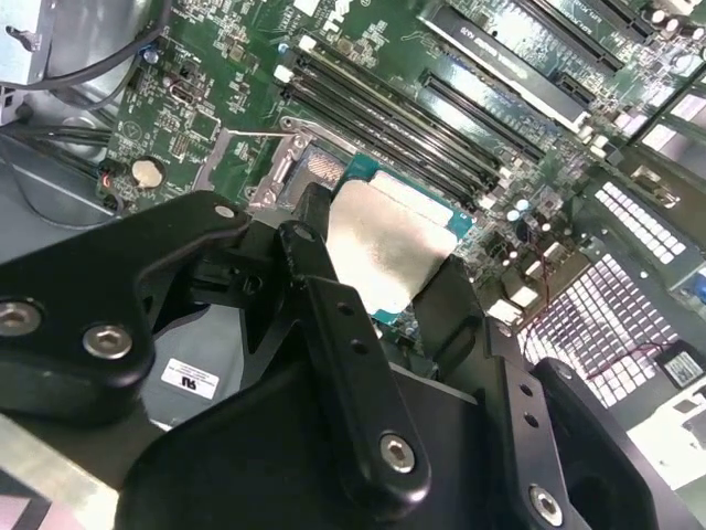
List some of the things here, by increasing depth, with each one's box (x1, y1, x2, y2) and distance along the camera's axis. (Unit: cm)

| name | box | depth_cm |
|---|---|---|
| black memory slot | [513, 0, 624, 75] | 24.2 |
| black expansion slot | [555, 72, 596, 108] | 25.0 |
| black expansion slot | [424, 72, 546, 163] | 25.5 |
| green motherboard | [99, 0, 702, 276] | 26.7 |
| black memory slot | [301, 63, 498, 187] | 27.2 |
| black memory slot | [303, 43, 501, 171] | 27.5 |
| black memory slot | [285, 81, 472, 208] | 28.5 |
| black cable | [50, 54, 141, 112] | 29.1 |
| black cable | [18, 138, 98, 181] | 31.3 |

